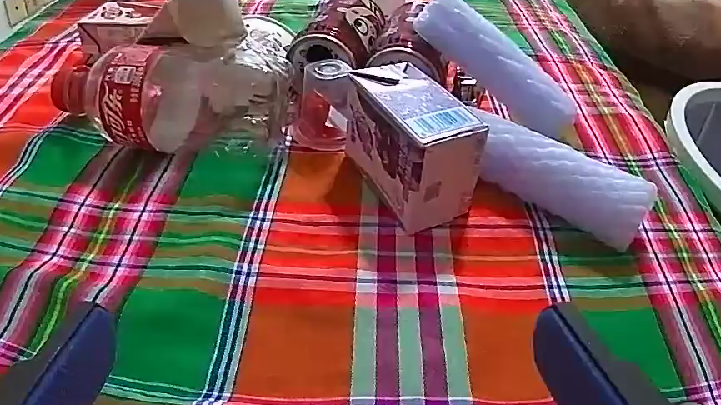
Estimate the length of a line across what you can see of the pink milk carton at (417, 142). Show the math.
Actual span ≈ 8.3 cm
Edges: (364, 71), (468, 209)
Apparent span = √((468 - 364)² + (209 - 71)²) = 173 px
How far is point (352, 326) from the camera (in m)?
0.189
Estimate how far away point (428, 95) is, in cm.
23.1
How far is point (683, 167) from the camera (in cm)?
26.8
